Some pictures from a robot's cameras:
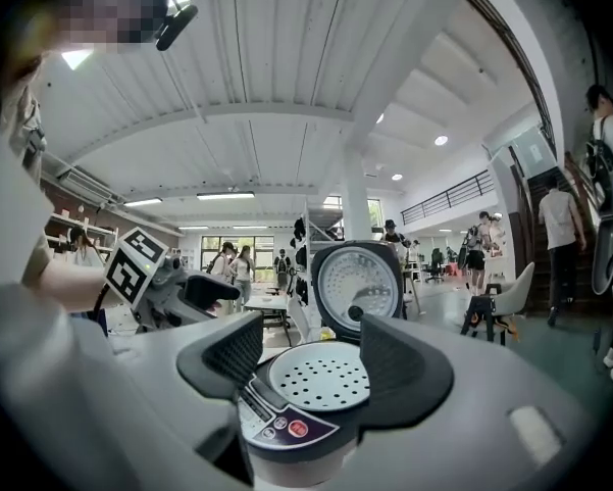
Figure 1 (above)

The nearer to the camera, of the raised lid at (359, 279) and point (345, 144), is the raised lid at (359, 279).
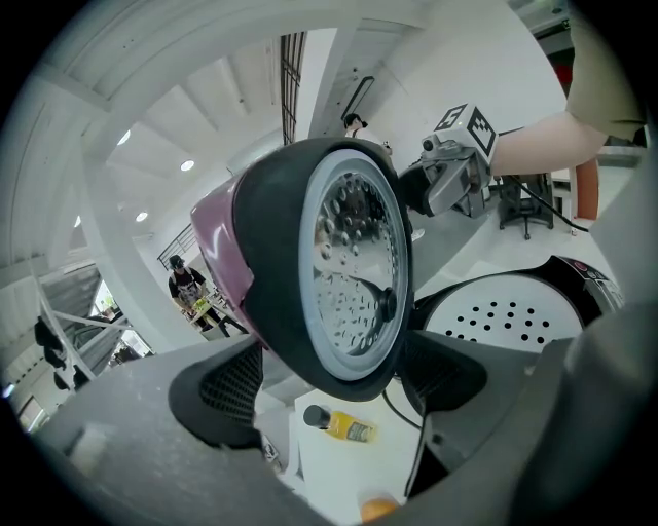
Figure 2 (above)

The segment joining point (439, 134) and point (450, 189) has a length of 11.2 centimetres.
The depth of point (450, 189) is 12.6 centimetres.
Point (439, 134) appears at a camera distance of 15.3 centimetres.
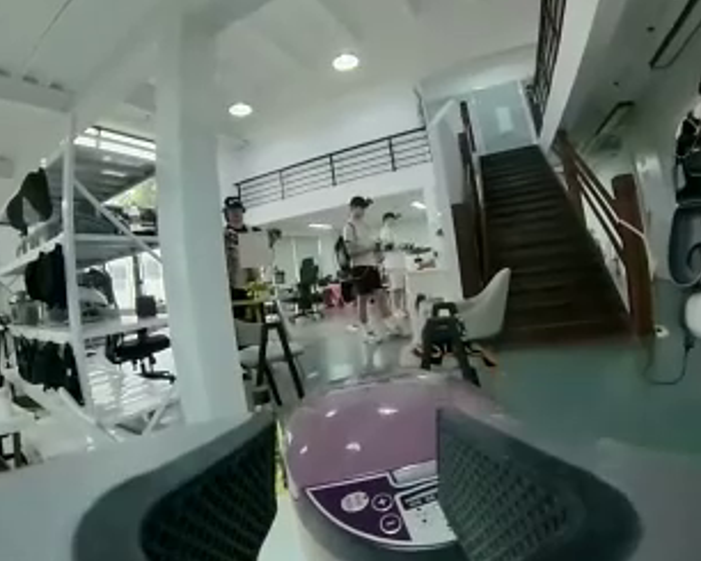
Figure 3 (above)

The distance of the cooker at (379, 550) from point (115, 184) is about 222.3 centimetres.
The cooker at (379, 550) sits 21.5 centimetres from the camera.
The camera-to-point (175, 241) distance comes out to 148.1 centimetres.
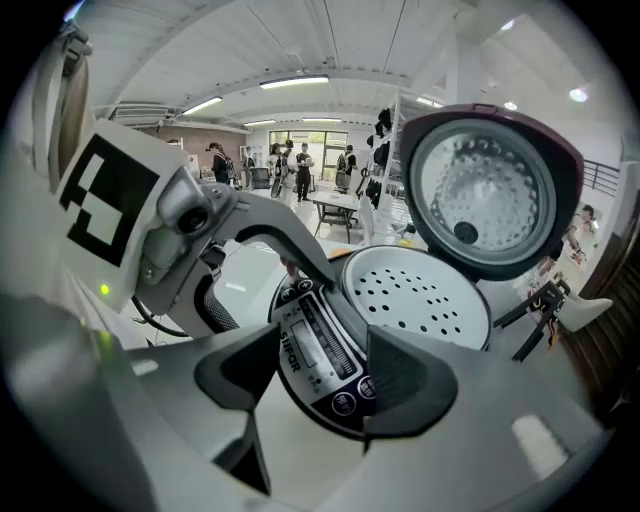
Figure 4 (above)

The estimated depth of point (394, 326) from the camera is 18.4 centimetres.
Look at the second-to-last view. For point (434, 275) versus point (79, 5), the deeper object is point (434, 275).
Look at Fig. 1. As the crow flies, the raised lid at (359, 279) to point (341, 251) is 8.8 centimetres.
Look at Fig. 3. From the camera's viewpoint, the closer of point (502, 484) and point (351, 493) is point (502, 484).
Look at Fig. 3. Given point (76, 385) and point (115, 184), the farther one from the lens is point (115, 184).
